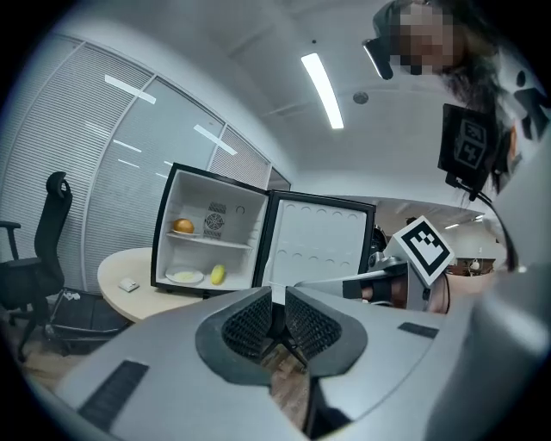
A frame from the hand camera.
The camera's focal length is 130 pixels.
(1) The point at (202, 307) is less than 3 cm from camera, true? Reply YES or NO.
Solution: NO
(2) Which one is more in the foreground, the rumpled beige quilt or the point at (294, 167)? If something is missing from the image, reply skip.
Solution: skip
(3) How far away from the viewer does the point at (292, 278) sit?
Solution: 45.6 cm
